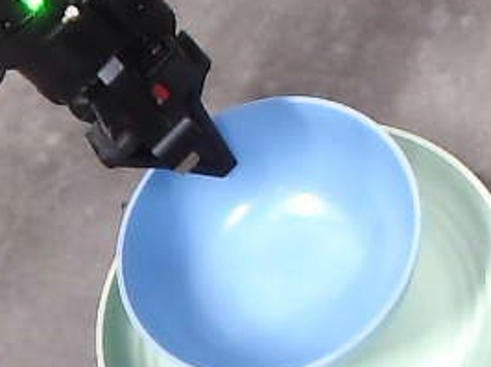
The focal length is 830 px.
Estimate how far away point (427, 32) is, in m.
0.47
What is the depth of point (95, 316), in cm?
44.4
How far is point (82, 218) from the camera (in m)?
0.48
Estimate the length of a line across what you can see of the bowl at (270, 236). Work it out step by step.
Physical size ≈ 13.8 cm
Edges: (154, 343), (394, 141)
Size in the image = √((394 − 154)² + (343 − 141)²) = 314 px
